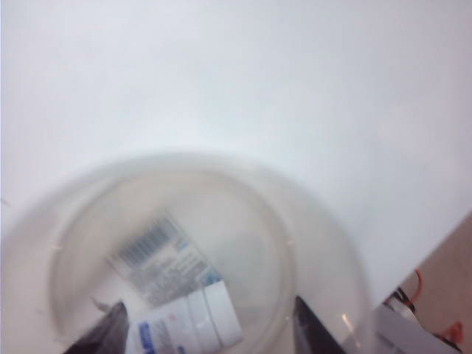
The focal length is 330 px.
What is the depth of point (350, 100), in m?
0.199
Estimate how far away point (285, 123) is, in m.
0.192
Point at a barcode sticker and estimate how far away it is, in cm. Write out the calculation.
Location: (161, 262)
Edges: (138, 236), (186, 293)
Apparent size = √((186 − 138)² + (293 − 236)²) = 75 px
Real size ≈ 4.5 cm
Distance from the camera = focal length × real size / apparent size = 330 × 4.5 / 75 = 19.8 cm
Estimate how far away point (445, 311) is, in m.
1.132
